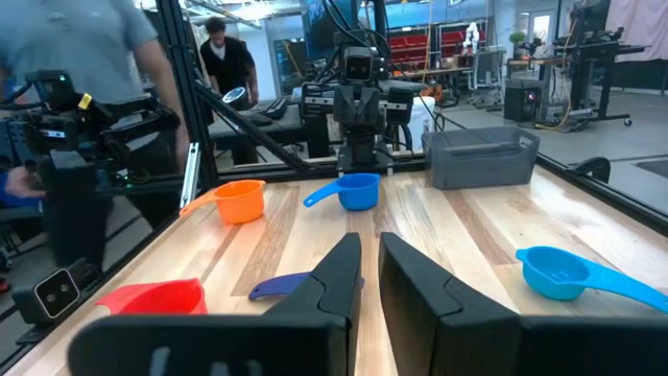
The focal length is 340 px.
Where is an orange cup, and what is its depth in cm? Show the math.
Position in the image: (237, 197)
Edge pixels: (193, 201), (263, 201)
Size in the image = 263 - 193 = 70 px
True size ~ 12.5 cm
Depth = focal length * true size / size in the image = 340 * 12.5 / 70 = 60.7 cm
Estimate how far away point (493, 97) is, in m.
4.53
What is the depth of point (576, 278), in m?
0.33
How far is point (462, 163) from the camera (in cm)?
60.3
